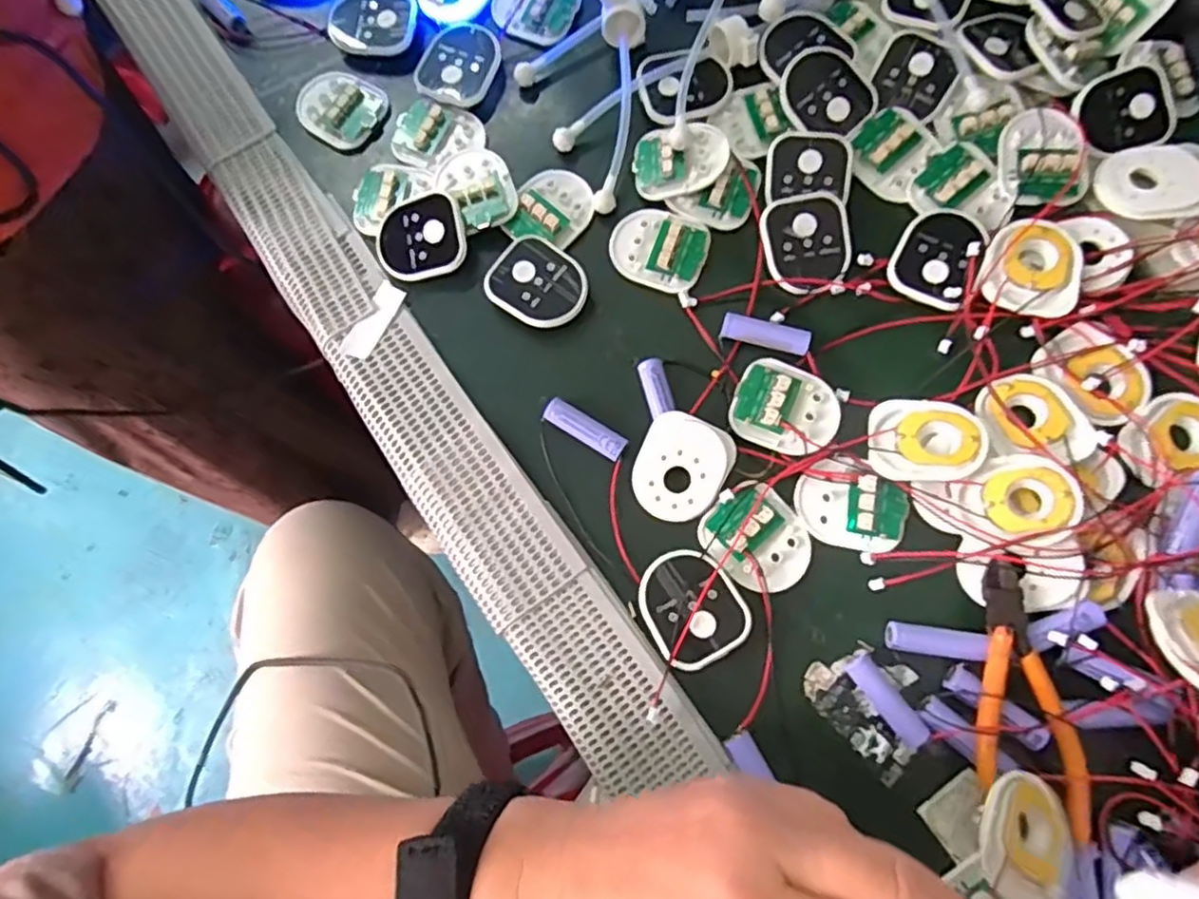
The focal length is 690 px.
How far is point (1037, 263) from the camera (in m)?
0.383
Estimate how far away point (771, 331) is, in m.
0.392
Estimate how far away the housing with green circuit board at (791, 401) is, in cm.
38.7
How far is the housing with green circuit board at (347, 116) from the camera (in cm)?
45.1
